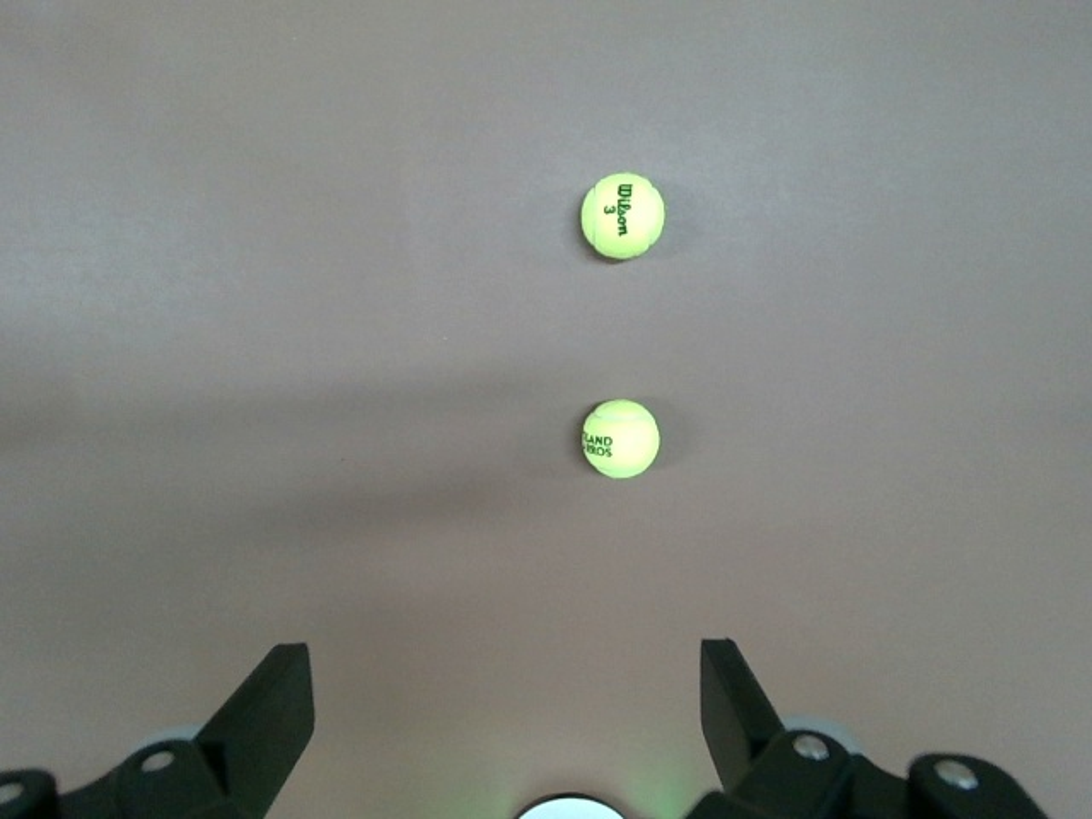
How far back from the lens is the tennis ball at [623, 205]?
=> It's 51.5 centimeters away.
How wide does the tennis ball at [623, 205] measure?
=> About 6.5 centimeters, judging by the image.
